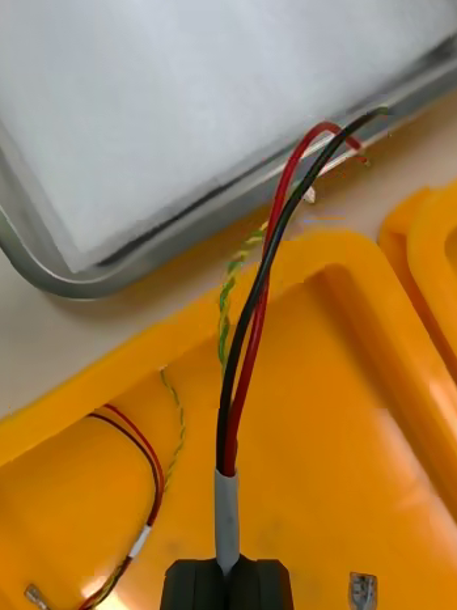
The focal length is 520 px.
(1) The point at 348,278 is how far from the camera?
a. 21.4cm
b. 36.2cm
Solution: a.
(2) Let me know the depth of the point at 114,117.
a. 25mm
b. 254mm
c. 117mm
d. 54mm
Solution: b.
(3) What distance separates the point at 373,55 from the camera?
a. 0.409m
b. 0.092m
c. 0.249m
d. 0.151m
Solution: c.
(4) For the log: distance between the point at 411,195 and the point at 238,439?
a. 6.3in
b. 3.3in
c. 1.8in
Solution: a.
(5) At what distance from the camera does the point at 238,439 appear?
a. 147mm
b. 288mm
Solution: b.
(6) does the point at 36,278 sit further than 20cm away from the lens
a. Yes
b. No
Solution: a.
